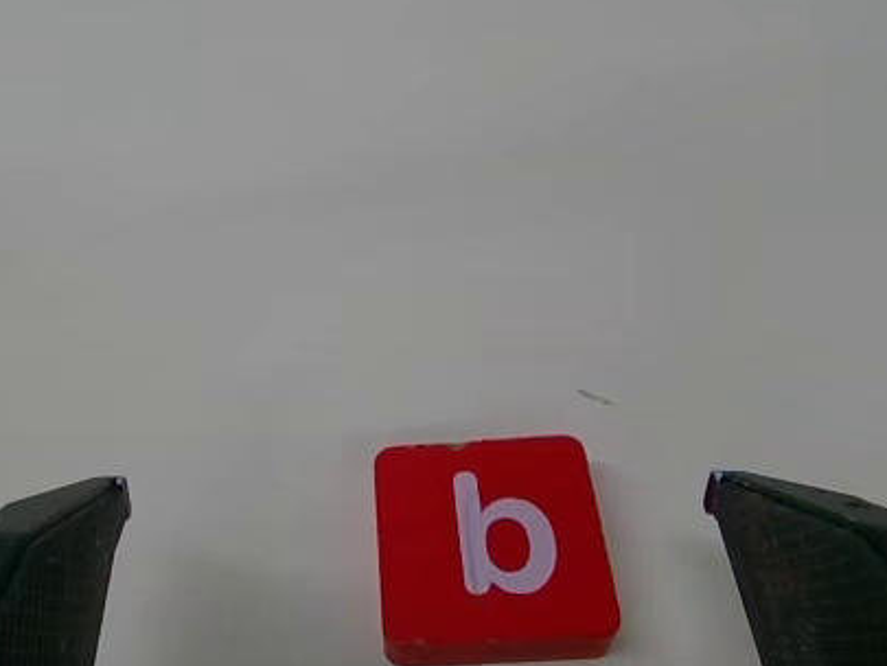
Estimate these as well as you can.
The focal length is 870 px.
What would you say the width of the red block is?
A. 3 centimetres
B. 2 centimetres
A
